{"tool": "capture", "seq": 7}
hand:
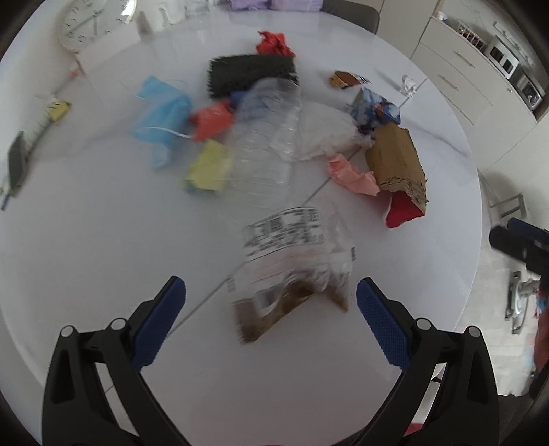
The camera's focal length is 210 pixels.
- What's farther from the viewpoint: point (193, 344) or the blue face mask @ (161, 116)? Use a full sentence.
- For point (193, 344) versus the blue face mask @ (161, 116), the deeper object is the blue face mask @ (161, 116).
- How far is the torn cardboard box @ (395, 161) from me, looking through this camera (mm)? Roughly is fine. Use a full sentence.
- The torn cardboard box @ (395, 161) is at a depth of 160 mm.
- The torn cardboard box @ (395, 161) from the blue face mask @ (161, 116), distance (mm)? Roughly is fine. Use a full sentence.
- The straight-line distance between the torn cardboard box @ (395, 161) and the blue face mask @ (161, 116) is 234 mm.
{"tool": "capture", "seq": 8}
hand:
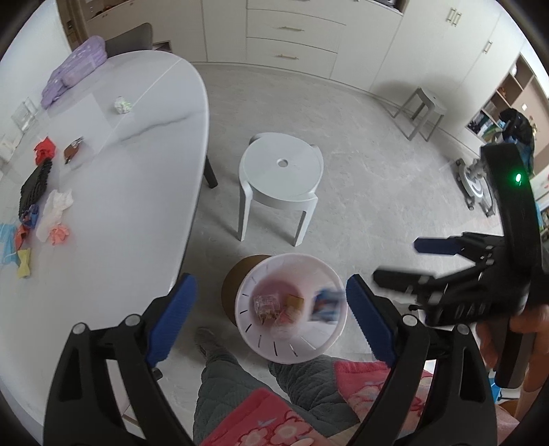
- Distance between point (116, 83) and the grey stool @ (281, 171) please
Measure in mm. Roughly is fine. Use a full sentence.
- The vector from point (116, 83) to the grey stool @ (281, 171) has a length of 595 mm.
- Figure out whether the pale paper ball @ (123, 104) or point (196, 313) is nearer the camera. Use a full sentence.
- Between the pale paper ball @ (123, 104) and point (196, 313), the nearer to the camera turns out to be the pale paper ball @ (123, 104).
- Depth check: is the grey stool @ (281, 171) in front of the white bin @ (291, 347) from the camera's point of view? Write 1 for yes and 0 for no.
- 0
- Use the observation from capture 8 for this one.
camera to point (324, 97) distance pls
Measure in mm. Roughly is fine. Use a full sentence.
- From where the picture was taken, point (324, 97) is about 1491 mm away.
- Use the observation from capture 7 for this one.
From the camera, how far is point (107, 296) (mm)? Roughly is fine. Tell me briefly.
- The range from the camera to point (107, 296) is 154 mm.
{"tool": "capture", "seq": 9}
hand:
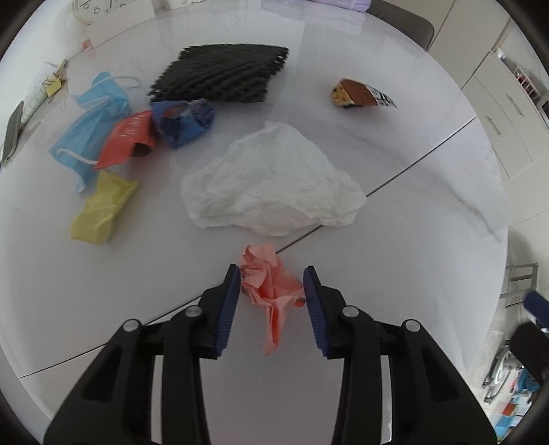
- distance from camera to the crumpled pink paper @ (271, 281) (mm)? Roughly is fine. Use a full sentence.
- The distance between the lens and the crumpled pink paper @ (271, 281) is 110 mm.
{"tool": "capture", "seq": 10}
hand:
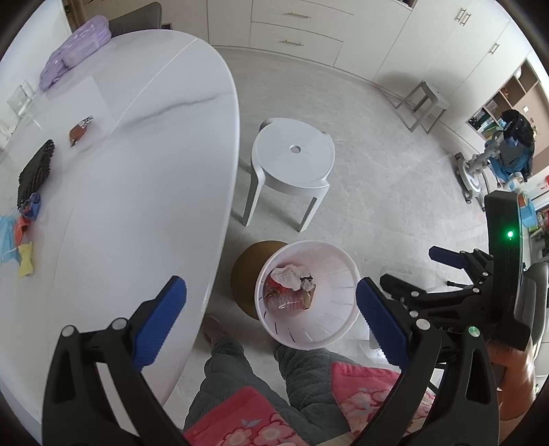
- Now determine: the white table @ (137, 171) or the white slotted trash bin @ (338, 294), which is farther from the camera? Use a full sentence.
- Depth comparison of the white table @ (137, 171) and the white slotted trash bin @ (338, 294): the farther is the white slotted trash bin.
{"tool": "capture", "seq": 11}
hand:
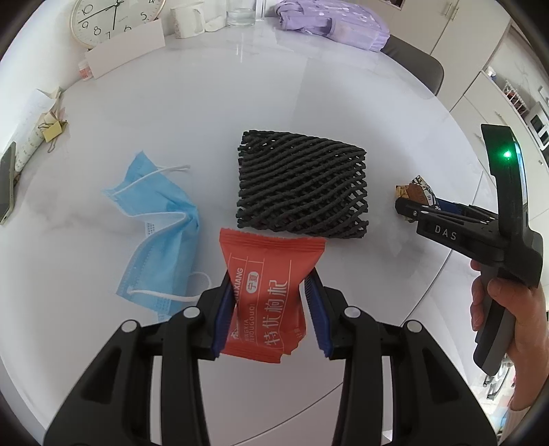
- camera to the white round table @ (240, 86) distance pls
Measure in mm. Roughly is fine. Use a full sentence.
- Along the camera's viewing axis, the white round table @ (240, 86) is 262 mm out.
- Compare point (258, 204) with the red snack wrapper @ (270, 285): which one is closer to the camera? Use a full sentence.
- Between point (258, 204) and the red snack wrapper @ (270, 285), the one closer to the camera is the red snack wrapper @ (270, 285).
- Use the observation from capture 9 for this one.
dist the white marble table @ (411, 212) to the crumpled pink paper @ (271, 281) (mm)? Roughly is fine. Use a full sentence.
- The white marble table @ (411, 212) and the crumpled pink paper @ (271, 281) are 134 mm apart.
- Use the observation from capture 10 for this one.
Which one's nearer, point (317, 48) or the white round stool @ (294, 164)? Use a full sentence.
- Measured from the camera, the closer of point (317, 48) and the white round stool @ (294, 164) is the white round stool @ (294, 164).
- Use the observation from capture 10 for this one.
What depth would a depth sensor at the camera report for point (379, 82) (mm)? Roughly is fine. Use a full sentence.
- Seen from the camera, point (379, 82) lies at a depth of 1462 mm.
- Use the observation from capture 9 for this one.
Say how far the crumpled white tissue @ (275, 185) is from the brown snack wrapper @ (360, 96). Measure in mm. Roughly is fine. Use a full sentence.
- As the crow flies, the crumpled white tissue @ (275, 185) to the brown snack wrapper @ (360, 96) is 126 mm.
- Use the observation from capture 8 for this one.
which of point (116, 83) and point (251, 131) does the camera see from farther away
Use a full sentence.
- Given point (116, 83) and point (251, 131), the farther one from the lens is point (251, 131).
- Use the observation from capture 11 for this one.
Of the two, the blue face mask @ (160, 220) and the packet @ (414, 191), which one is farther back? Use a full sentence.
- Checking the blue face mask @ (160, 220) against the packet @ (414, 191), the farther from the camera turns out to be the packet.
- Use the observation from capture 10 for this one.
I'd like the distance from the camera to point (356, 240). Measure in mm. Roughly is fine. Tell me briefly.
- The camera sees point (356, 240) at a depth of 1056 mm.
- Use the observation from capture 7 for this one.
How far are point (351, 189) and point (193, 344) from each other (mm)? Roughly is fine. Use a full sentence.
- The vector from point (351, 189) to point (193, 344) has a length of 206 mm.
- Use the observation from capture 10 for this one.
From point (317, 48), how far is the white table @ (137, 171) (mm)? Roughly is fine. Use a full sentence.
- The Euclidean distance from point (317, 48) to the white table @ (137, 171) measures 1893 mm.
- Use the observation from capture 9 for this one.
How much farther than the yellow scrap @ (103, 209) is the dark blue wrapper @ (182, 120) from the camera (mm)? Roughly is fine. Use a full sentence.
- The extra depth of the dark blue wrapper @ (182, 120) over the yellow scrap @ (103, 209) is 23 mm.
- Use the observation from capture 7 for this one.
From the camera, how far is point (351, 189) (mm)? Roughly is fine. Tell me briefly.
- The camera is separated from point (351, 189) by 198 mm.
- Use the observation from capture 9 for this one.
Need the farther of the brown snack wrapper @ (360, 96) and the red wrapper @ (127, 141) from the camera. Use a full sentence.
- Given the brown snack wrapper @ (360, 96) and the red wrapper @ (127, 141), the farther one from the lens is the brown snack wrapper.
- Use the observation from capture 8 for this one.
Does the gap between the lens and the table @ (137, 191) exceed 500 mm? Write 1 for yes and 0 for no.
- 0
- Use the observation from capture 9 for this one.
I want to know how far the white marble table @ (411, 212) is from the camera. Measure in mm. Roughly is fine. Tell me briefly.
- The white marble table @ (411, 212) sits 152 mm from the camera.
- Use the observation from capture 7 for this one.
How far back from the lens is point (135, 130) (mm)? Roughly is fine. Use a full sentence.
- As far as I can tell, point (135, 130) is 165 mm from the camera.
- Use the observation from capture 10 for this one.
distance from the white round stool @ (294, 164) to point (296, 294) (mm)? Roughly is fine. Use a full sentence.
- The white round stool @ (294, 164) and point (296, 294) sit about 404 mm from each other.
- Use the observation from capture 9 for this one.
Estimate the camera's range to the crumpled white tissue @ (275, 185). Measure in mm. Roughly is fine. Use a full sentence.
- The range from the camera to the crumpled white tissue @ (275, 185) is 140 mm.
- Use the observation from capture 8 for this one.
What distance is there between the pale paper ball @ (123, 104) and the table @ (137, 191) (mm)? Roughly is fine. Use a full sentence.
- The real-world distance between the pale paper ball @ (123, 104) and the table @ (137, 191) is approximately 221 mm.
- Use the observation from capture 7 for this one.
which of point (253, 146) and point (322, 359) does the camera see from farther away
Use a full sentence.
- Between point (253, 146) and point (322, 359), the greater distance from the camera belongs to point (253, 146).
